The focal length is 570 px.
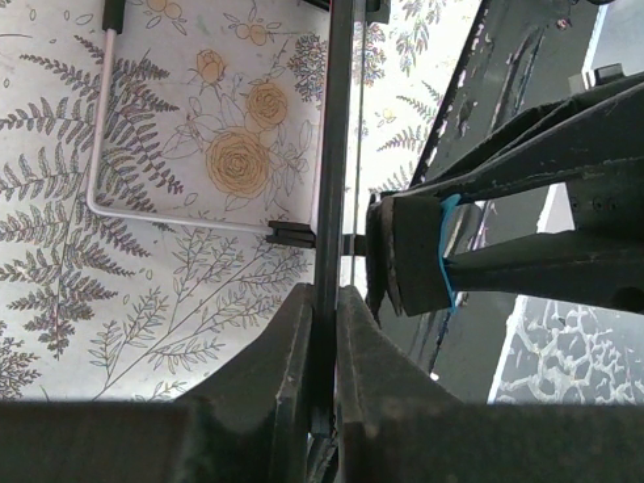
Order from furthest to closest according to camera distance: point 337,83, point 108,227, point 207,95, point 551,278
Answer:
point 207,95 > point 108,227 > point 551,278 > point 337,83

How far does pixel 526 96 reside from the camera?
17.87 inches

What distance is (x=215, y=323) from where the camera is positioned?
312 mm

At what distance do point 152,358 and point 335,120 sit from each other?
0.207 meters

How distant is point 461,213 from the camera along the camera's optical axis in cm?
41.0

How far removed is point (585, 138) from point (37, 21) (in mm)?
256

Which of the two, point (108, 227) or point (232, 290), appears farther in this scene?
point (232, 290)

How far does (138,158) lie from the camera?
294mm

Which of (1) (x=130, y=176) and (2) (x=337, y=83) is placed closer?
(2) (x=337, y=83)

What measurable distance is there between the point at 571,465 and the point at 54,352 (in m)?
0.280

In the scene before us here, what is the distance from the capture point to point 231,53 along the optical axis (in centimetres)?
32.4

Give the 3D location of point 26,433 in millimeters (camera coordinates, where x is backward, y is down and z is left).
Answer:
(-33, 11, 17)

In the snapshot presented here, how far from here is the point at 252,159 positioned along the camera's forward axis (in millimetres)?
327

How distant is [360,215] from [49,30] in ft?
0.664

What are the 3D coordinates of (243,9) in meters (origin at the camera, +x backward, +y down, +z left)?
(-0.329, -0.137, 0.047)

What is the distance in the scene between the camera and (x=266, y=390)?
0.080 meters

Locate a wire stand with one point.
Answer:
(104, 96)

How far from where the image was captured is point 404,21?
0.395 meters
